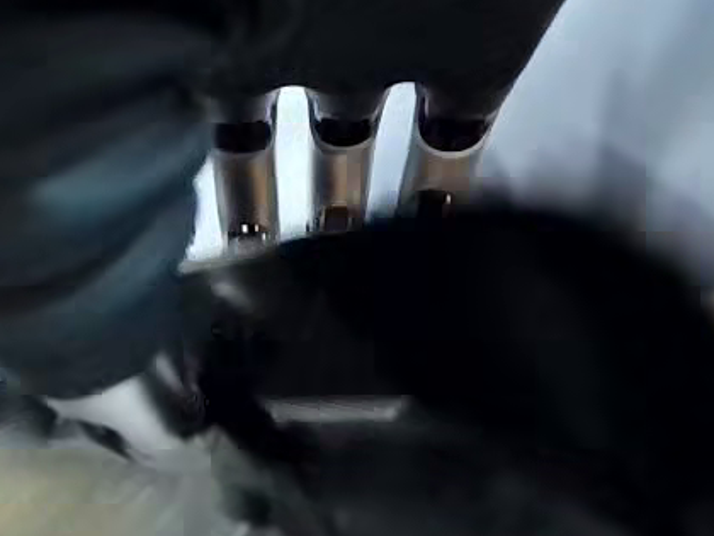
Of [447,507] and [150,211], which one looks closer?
[150,211]

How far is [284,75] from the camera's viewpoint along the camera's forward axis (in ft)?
0.261

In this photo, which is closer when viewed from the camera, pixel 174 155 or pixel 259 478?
pixel 174 155

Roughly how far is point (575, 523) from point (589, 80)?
0.154m

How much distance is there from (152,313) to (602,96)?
0.186 m

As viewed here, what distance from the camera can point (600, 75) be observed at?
0.210m

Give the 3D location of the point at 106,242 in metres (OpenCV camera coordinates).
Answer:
(-0.032, -0.003, 0.067)

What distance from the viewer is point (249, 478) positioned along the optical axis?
0.482 ft

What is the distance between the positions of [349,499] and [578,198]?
15.1cm

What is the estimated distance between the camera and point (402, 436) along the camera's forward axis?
140 mm

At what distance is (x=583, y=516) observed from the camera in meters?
0.131

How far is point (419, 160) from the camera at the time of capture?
135 mm

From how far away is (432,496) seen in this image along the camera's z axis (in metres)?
0.132

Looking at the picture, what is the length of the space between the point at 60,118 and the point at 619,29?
7.91 inches

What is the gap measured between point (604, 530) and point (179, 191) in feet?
0.403

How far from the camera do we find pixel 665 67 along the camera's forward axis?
202mm

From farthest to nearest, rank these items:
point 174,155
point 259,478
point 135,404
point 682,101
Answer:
1. point 682,101
2. point 259,478
3. point 135,404
4. point 174,155

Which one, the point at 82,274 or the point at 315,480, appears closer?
the point at 82,274

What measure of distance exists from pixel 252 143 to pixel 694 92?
0.153m

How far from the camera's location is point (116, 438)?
0.394 ft

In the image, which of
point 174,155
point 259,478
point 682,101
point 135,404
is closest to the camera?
point 174,155

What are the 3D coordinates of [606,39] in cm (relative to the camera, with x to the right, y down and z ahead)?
(8.3, -7.6, 20.6)

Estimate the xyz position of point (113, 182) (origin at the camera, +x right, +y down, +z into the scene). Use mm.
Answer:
(-28, -10, 61)
